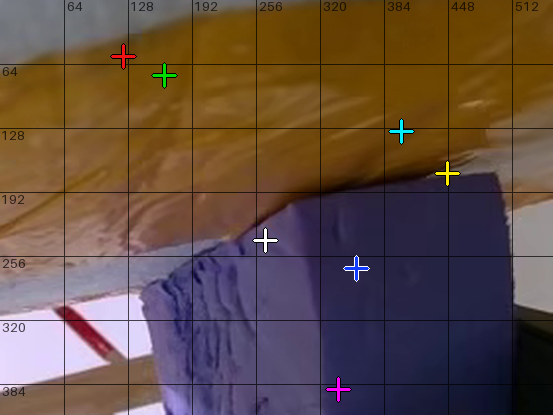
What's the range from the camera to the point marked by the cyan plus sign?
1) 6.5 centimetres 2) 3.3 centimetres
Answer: 1) 6.5 centimetres
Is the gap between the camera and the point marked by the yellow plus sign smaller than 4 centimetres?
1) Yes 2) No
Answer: 2) No
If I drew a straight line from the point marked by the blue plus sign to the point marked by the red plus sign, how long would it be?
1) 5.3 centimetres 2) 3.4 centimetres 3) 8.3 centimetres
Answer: 2) 3.4 centimetres
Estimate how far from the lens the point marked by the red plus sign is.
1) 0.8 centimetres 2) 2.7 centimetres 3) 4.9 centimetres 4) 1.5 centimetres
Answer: 3) 4.9 centimetres
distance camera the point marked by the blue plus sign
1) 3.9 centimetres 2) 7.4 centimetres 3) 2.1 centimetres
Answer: 2) 7.4 centimetres
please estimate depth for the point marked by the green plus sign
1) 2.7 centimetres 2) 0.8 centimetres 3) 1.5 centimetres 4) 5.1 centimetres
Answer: 4) 5.1 centimetres
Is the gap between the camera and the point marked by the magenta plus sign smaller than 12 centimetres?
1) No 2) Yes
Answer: 2) Yes
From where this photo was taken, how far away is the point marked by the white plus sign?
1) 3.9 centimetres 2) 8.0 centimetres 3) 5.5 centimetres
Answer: 2) 8.0 centimetres
